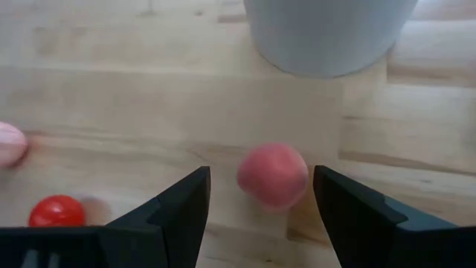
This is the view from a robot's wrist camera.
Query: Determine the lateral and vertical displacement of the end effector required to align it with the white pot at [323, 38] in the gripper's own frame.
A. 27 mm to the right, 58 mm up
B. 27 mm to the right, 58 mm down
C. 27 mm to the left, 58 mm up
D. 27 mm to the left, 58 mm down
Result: A
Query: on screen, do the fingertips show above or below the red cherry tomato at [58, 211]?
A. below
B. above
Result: B
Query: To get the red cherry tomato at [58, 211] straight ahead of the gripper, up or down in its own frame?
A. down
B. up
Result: A
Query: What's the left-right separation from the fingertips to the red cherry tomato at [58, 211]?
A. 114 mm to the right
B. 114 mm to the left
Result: B
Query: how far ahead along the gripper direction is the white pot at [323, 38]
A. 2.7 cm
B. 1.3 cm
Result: A
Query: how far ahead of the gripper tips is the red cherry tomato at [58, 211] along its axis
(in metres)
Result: 0.014 m
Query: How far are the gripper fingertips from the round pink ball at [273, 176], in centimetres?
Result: 0.9 cm
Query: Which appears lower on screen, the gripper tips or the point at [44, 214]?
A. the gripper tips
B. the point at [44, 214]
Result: B
